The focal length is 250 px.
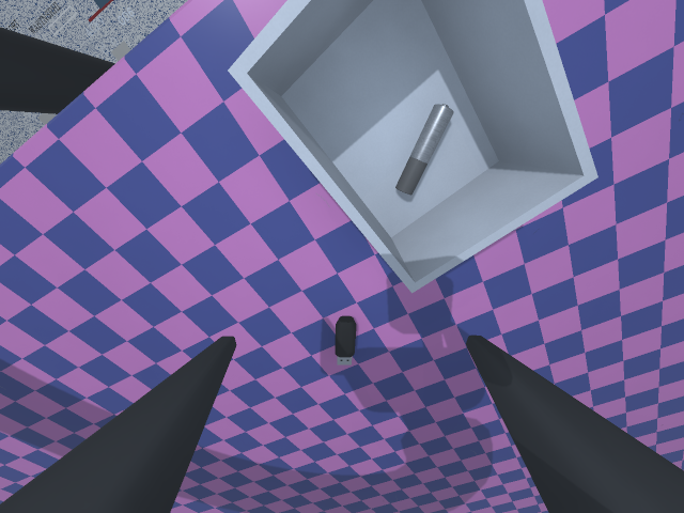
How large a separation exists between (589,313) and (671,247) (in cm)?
6.6

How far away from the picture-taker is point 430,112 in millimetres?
128

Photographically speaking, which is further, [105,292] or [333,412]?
[333,412]

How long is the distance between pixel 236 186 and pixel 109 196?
0.076 m

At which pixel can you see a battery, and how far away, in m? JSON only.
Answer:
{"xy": [424, 148], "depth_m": 0.126}

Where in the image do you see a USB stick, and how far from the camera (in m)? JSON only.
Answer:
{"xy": [345, 340], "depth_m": 0.188}

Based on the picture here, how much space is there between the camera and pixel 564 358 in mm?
218

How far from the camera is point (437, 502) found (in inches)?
13.43

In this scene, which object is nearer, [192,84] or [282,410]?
[192,84]

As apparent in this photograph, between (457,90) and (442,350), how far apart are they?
186 mm

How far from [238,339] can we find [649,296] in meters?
0.321

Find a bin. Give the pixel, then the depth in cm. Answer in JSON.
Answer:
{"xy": [387, 100], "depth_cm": 12.6}

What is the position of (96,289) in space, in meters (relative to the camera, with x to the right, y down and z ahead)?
(-0.174, 0.023, 0.175)

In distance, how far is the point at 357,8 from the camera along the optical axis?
0.102 metres

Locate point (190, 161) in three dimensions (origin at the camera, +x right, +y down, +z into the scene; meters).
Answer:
(-0.085, -0.053, 0.139)

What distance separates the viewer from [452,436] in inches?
10.59

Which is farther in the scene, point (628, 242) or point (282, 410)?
point (282, 410)

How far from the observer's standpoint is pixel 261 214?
154 millimetres

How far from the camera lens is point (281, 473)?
297 millimetres

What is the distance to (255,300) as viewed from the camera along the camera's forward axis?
0.600ft
